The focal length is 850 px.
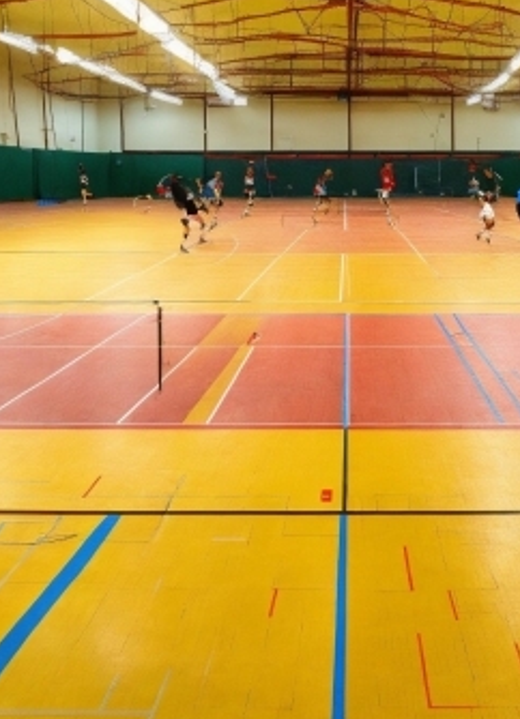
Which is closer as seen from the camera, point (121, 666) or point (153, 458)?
point (121, 666)

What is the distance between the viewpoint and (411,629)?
3687mm

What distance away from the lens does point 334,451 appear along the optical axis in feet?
19.6

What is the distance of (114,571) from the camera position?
4.35 metres

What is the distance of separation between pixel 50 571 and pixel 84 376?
3.96m

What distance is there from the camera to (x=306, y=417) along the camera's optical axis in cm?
676

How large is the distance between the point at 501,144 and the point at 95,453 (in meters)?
44.8

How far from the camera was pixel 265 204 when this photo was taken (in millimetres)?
40589

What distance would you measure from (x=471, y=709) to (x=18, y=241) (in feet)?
67.3

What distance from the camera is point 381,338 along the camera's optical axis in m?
9.69

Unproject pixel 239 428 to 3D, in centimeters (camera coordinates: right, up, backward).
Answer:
(-14, -53, -655)

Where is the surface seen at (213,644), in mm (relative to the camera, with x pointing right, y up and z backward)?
(-185, -1217, -3661)

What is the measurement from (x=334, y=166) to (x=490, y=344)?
3863 cm

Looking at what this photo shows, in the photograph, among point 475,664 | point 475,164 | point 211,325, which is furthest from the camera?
point 475,164

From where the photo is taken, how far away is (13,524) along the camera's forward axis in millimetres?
5002

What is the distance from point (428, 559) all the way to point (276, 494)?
1215 millimetres

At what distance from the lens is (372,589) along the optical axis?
13.3 feet

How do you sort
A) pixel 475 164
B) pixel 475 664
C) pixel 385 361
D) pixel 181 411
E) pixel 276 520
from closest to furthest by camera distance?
pixel 475 664 → pixel 276 520 → pixel 181 411 → pixel 385 361 → pixel 475 164

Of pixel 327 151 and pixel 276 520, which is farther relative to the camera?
pixel 327 151

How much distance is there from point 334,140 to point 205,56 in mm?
13575

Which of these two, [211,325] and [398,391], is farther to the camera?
[211,325]

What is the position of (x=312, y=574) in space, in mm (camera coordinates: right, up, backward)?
(272, -1070, -4228)

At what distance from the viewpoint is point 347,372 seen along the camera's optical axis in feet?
26.8
